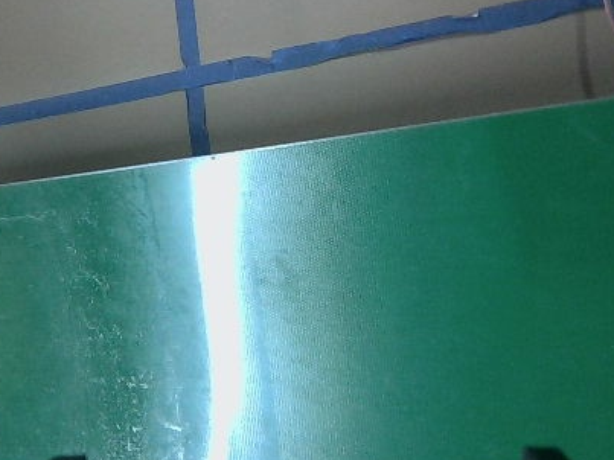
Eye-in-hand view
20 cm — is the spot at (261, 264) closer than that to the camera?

No

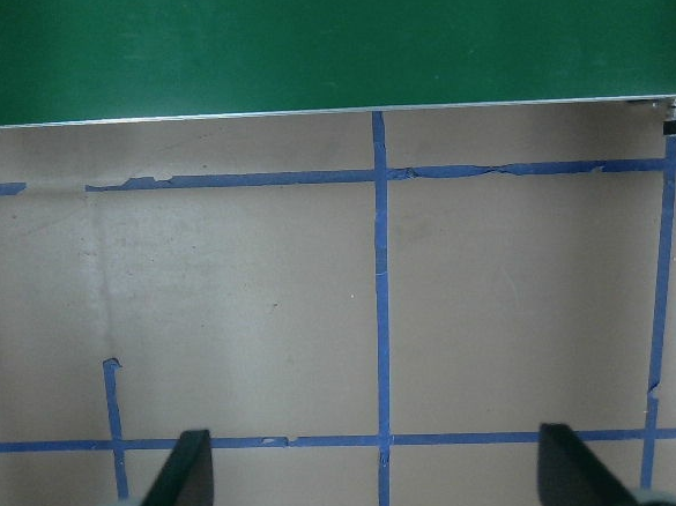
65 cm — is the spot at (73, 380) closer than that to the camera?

Yes

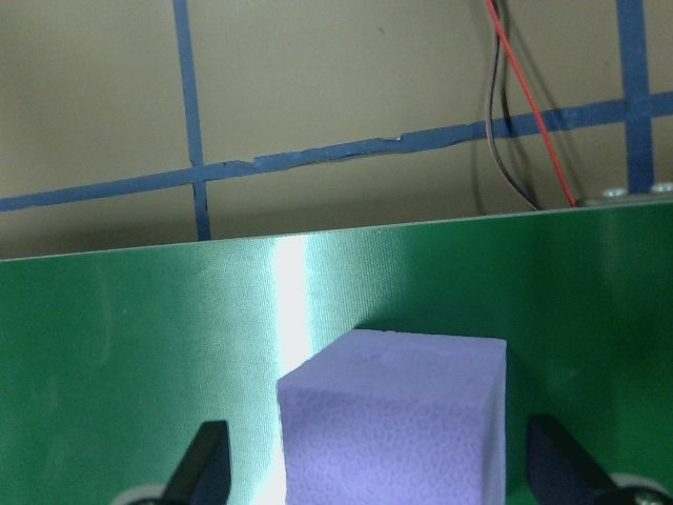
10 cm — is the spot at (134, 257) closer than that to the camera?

No

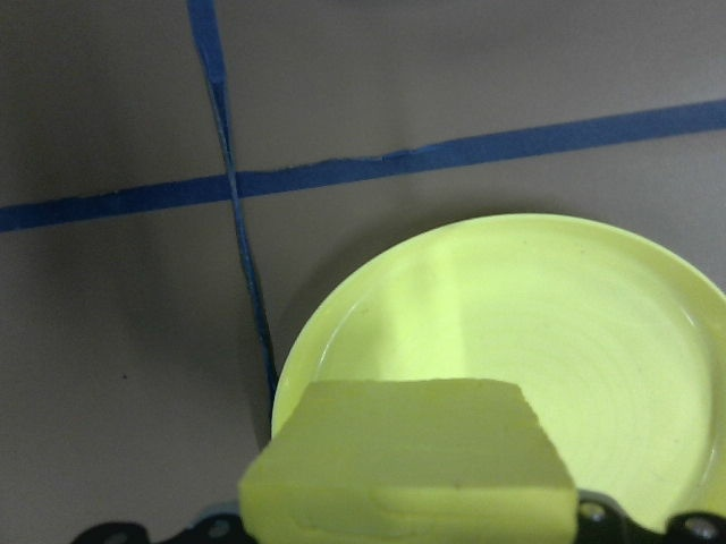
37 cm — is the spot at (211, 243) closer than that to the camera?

Yes

